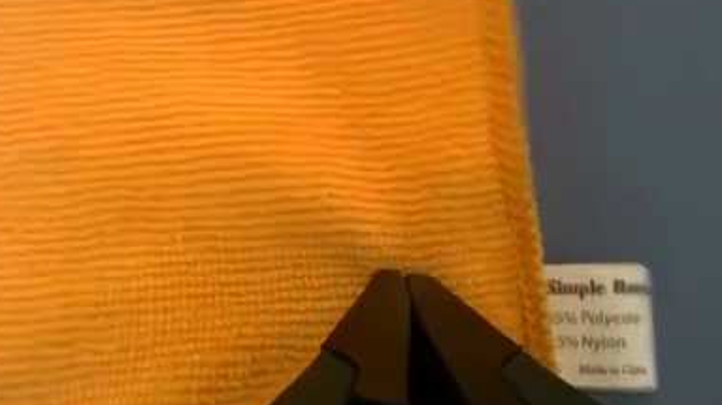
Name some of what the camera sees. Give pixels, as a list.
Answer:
- white tag (600,323)

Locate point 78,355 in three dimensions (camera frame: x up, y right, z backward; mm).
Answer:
(-30, -55, -117)

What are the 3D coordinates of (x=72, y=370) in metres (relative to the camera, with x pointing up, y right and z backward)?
(-0.033, -0.056, -0.117)

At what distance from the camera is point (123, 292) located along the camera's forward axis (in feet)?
0.388

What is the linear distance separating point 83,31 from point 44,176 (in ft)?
0.102

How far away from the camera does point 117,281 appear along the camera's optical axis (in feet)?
0.388

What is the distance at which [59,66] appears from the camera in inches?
4.80

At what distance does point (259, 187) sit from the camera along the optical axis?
4.64 inches

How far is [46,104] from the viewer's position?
0.121 meters

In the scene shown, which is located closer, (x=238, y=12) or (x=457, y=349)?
(x=457, y=349)

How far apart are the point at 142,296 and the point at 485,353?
7.3 cm

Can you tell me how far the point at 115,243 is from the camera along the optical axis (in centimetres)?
11.9

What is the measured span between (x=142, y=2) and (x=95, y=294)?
0.198ft

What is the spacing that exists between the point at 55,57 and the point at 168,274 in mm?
50

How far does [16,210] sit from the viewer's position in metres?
0.119

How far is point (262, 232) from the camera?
118 millimetres

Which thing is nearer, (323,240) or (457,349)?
(457,349)
